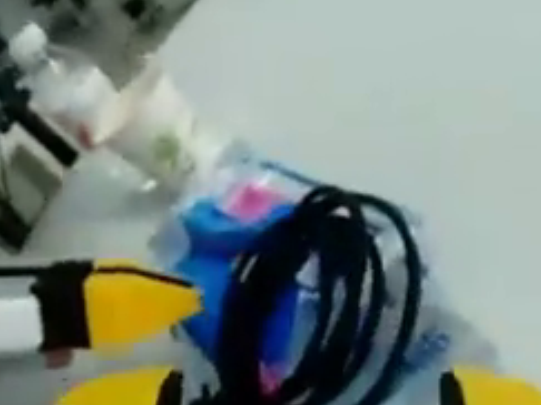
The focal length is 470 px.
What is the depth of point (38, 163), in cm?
172.1
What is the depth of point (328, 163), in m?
0.292
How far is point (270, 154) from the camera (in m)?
0.333
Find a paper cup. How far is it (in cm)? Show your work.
Pixel: (150, 127)
Opposite edges: (132, 162), (189, 105)
Apparent span = sqrt((189 - 132)^2 + (162 - 105)^2) = 81 px
Real span: about 5.9 cm
Depth = focal length * real span / apparent span = 470 * 5.9 / 81 = 34.2 cm
